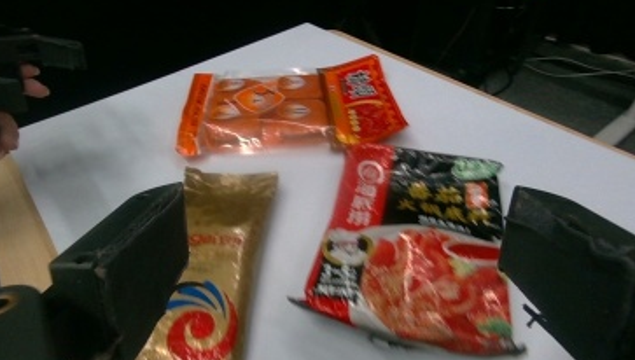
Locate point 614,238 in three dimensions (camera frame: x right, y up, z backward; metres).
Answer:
(0.049, -0.010, -0.063)

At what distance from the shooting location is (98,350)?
2.52 inches

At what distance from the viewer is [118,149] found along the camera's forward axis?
1.415 feet

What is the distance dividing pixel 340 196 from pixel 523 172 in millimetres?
201

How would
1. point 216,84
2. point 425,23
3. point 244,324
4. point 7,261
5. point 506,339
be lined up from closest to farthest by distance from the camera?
point 506,339 → point 244,324 → point 7,261 → point 216,84 → point 425,23

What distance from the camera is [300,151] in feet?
1.395

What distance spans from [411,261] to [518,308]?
0.090 metres

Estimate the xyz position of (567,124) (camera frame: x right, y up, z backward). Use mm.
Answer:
(973, 214, -1507)

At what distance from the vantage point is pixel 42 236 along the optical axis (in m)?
0.350

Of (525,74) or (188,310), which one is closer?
(188,310)

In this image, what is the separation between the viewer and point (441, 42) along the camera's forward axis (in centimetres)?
155.0

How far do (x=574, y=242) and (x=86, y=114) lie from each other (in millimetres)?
551

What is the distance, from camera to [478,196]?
1.115ft

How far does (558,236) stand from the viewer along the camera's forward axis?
0.231ft

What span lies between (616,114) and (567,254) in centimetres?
189.1

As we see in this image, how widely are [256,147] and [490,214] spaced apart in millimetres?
246

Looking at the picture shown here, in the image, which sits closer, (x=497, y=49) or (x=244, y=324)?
(x=244, y=324)

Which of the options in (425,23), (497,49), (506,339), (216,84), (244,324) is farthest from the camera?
(497,49)

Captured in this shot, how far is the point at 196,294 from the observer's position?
0.875 feet

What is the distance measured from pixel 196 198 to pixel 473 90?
0.394 m

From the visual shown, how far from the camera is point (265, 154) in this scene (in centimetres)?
42.1

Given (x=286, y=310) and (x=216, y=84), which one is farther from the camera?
(x=216, y=84)

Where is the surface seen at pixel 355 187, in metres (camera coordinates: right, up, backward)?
(0.034, -0.007, -0.345)
